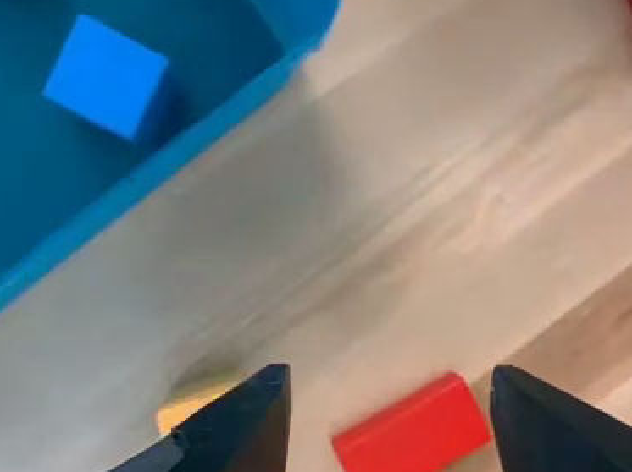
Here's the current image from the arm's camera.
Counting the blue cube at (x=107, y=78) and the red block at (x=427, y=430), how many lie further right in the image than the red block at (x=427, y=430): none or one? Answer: none
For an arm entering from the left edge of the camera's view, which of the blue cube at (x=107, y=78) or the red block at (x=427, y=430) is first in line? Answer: the blue cube
